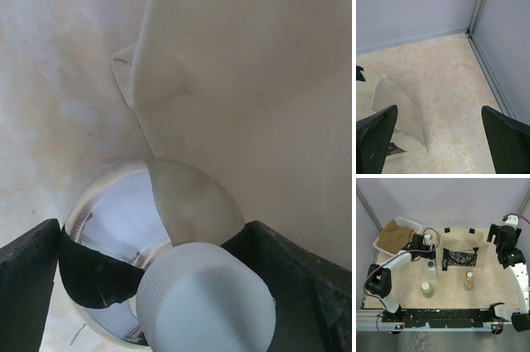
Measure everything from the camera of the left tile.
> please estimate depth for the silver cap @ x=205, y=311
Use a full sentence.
The silver cap @ x=205, y=311 appears at a camera distance of 3.2 inches.
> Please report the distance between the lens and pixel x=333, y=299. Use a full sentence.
The photo places pixel x=333, y=299 at a depth of 3.1 inches.
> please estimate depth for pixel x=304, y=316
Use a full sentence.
Along the camera's viewing axis, pixel x=304, y=316 is 3.6 inches out.
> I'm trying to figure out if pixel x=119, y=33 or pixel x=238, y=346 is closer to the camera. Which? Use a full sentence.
In this photo, of pixel x=119, y=33 and pixel x=238, y=346, the one closer to the camera is pixel x=238, y=346.
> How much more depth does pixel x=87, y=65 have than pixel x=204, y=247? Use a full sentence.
Pixel x=87, y=65 is farther from the camera than pixel x=204, y=247 by 5.4 inches.
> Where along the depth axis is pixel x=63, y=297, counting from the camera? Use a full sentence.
From the viewpoint of this photo, pixel x=63, y=297 is 9.1 inches away.
